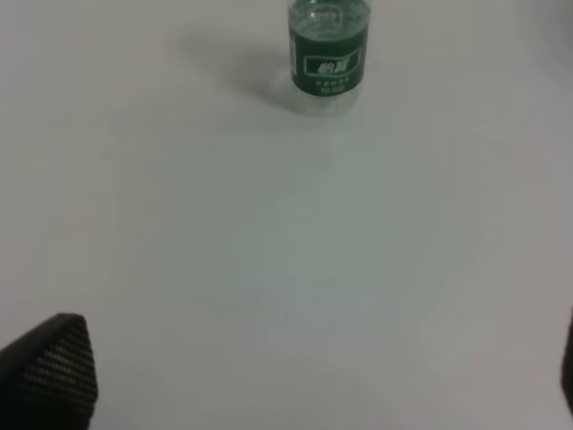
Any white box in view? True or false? false
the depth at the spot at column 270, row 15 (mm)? 558 mm
